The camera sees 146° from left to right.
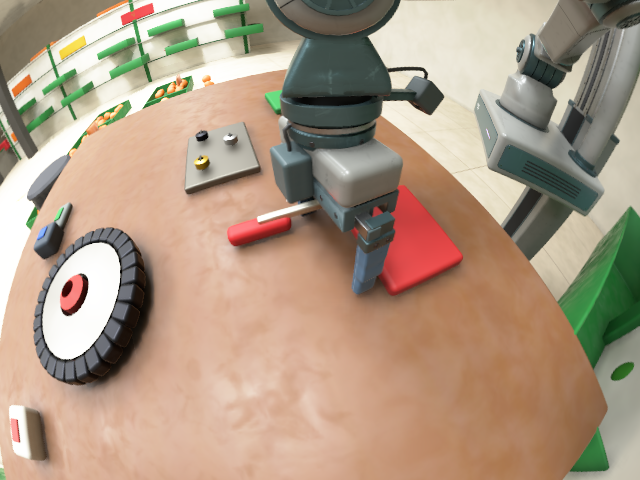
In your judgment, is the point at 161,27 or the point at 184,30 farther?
the point at 184,30

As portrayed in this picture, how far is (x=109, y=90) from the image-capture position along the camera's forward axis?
3.947 meters

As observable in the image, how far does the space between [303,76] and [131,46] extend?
716.0 cm

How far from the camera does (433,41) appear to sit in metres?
2.495

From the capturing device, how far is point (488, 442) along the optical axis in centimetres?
13.7

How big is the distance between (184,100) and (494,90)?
123.73 inches

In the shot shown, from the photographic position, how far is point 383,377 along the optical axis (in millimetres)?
189

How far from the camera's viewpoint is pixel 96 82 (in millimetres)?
3578

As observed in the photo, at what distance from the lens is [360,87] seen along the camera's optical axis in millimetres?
121

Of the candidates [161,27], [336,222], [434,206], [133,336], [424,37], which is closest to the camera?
[336,222]

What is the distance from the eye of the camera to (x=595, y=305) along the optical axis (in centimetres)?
39.1

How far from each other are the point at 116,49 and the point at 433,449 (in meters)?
6.844

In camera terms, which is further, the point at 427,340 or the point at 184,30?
the point at 184,30

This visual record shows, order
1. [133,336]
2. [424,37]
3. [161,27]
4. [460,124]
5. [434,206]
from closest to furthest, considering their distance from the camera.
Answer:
[133,336]
[434,206]
[460,124]
[424,37]
[161,27]

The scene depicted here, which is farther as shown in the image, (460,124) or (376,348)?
(460,124)

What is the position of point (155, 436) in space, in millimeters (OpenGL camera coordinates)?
(-151, -181, -144)

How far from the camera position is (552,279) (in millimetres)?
1081

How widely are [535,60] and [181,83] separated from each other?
4232mm

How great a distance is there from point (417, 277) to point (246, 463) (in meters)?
0.231

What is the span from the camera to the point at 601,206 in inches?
49.94

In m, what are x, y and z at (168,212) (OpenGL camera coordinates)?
(-0.218, 0.040, -0.314)

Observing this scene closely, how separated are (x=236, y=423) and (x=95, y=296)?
20.4cm

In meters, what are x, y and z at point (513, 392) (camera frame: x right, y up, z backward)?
(0.192, -0.151, -0.162)
